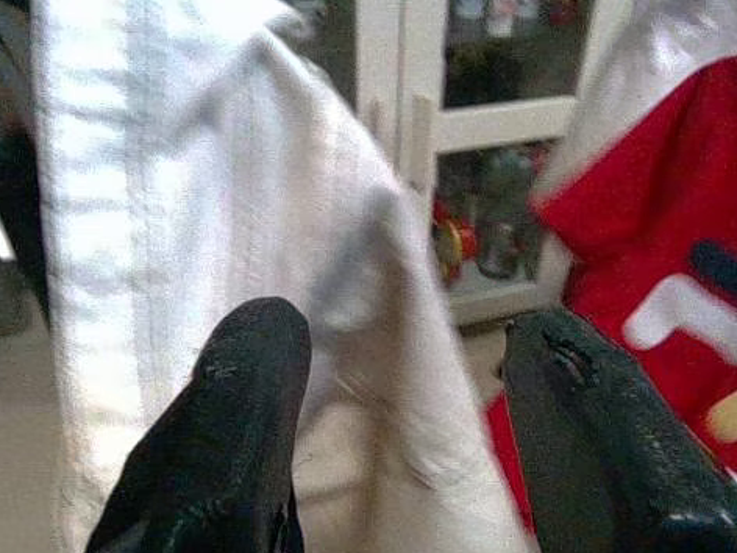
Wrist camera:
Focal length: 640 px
### For this image, is the camera closer to the surface at (717, 186) or not, when compared with the surface at (239, 160)? Answer in JSON.
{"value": false}

### What's the depth of the surface at (356, 155) in this frame? (Unit: inches) Answer in JSON.
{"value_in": 7.3}

### Say how far the surface at (239, 160) is from the surface at (356, 155). (Unit: inches) Answer in JSON.
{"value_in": 1.5}

### What's the spatial distance between the surface at (606, 116) and the surface at (712, 330)? (Unit: inches) Answer in JSON.
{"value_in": 6.9}

### Is the surface at (606, 116) more in the foreground than the surface at (709, 203)? Answer in JSON.
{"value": false}

### Distance, the surface at (561, 213) to the surface at (709, 203)? (Unit: inches) Answer in JSON.
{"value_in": 3.5}

